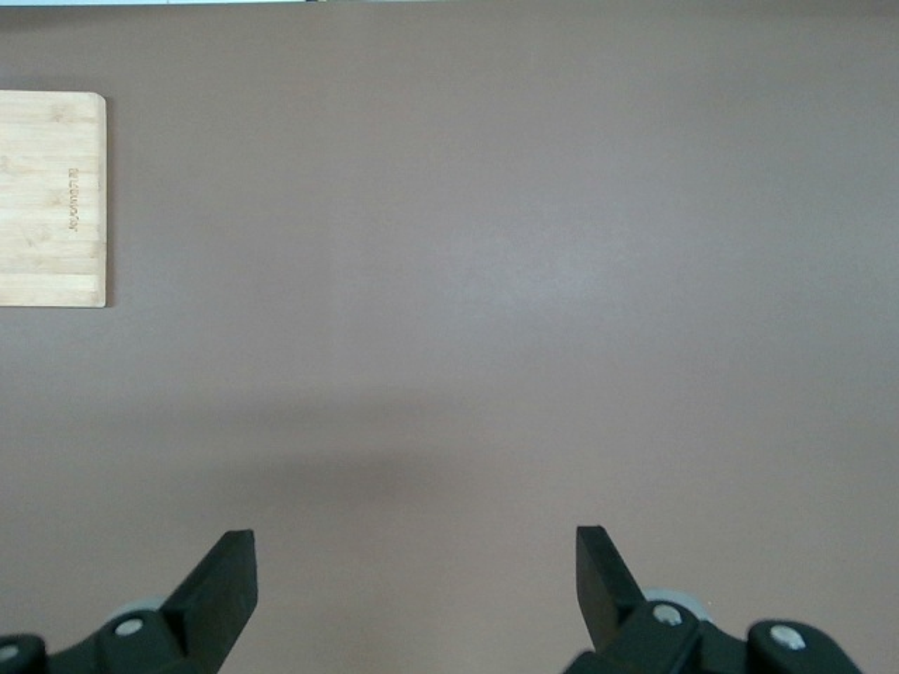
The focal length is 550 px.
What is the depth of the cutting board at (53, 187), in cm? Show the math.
Actual span ≈ 23.8 cm
Endpoints: (53, 93), (53, 305)
Span in the image = 305 - 93 = 212 px
Depth = focal length · actual span / span in the image = 550 · 23.8 / 212 = 61.7 cm
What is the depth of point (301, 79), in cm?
61.7
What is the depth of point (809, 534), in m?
0.63
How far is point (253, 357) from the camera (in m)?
0.63
